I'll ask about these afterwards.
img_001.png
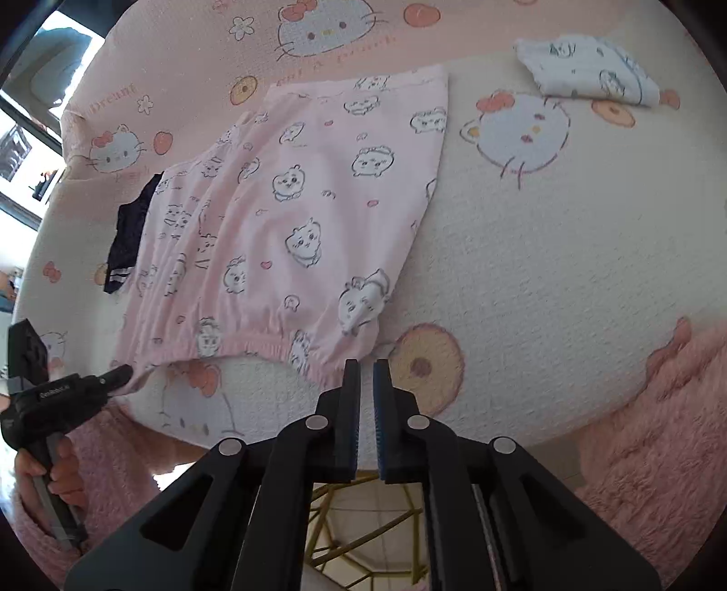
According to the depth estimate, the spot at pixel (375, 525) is seventy-eight centimetres from the camera.
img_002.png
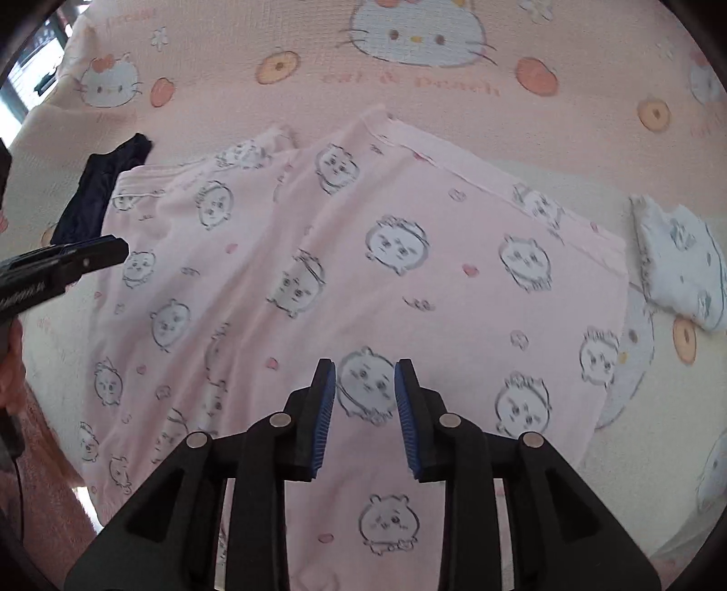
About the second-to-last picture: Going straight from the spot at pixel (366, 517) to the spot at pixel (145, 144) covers one hundred forty-four centimetres.
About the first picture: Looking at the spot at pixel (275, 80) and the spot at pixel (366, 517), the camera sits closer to the spot at pixel (275, 80).
